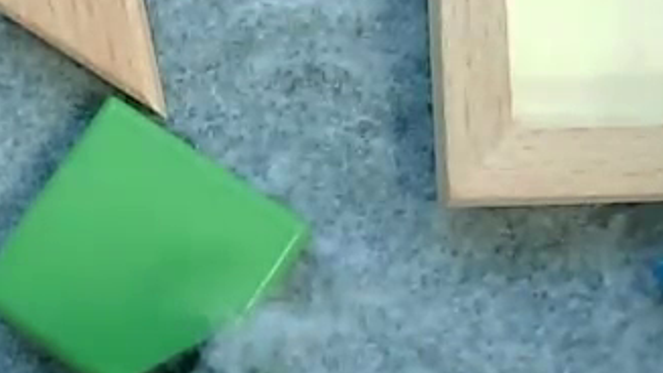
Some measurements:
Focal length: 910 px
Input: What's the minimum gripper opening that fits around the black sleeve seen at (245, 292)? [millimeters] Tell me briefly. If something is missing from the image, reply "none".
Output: none
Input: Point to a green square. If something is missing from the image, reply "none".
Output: (138, 270)
